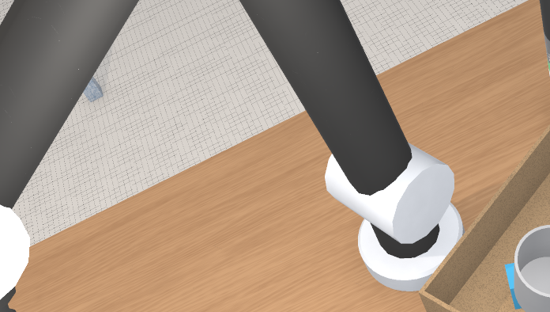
What's the distance to the spot at (x=321, y=178) from the camera position, in cm? Round it. Answer in JSON.
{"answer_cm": 118}

So how far away from us is the spot at (x=412, y=236) in this picture, in cm? Round it. Answer in JSON.
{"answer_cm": 93}

what depth is the spot at (x=186, y=167) at
[cm] Round it. Answer in JSON.
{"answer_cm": 239}

Is the distance from the camera to the spot at (x=453, y=204) smaller than the distance from the camera to the spot at (x=549, y=240)? Answer in JSON.
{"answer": false}

Hey, which is nearer the camera, the spot at (x=193, y=123) or the spot at (x=497, y=100)? Answer in JSON.
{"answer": "spot at (x=497, y=100)"}

